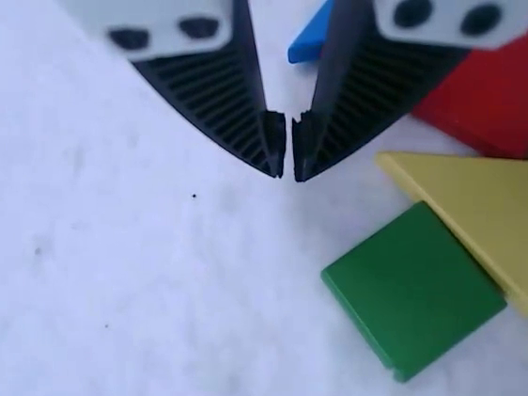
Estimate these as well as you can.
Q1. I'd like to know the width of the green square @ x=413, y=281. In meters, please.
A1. It measures about 0.037 m.

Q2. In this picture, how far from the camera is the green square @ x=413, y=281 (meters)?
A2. Maybe 0.114 m.

